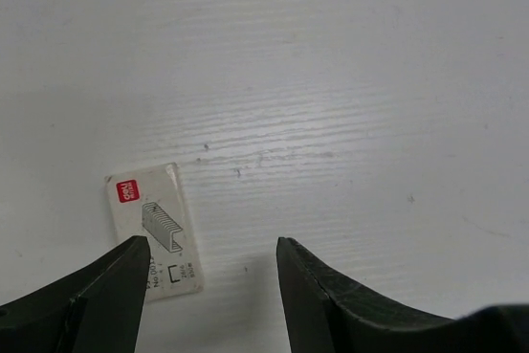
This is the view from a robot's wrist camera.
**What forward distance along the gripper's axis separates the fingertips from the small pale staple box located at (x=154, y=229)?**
around 0.007 m

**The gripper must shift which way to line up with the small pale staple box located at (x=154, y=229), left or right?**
left

